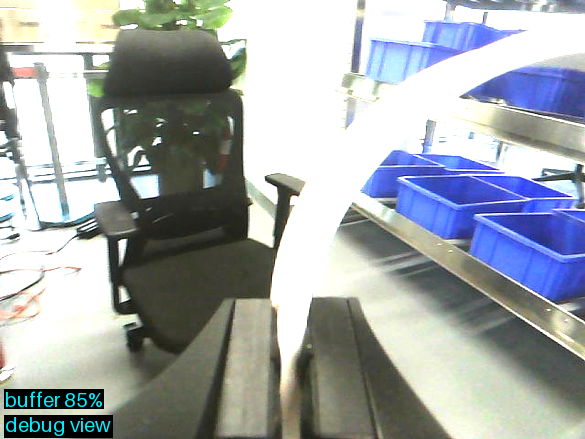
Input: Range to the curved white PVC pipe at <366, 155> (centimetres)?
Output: 9.4 centimetres
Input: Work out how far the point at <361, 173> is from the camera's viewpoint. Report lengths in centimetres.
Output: 9.4 centimetres
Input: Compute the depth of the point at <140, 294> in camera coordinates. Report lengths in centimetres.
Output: 125.5 centimetres
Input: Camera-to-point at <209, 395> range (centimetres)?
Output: 7.4 centimetres
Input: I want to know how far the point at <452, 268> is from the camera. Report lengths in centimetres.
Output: 165.5 centimetres
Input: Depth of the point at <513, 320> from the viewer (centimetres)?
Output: 186.8 centimetres
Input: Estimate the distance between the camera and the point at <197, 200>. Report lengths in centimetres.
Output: 149.3 centimetres
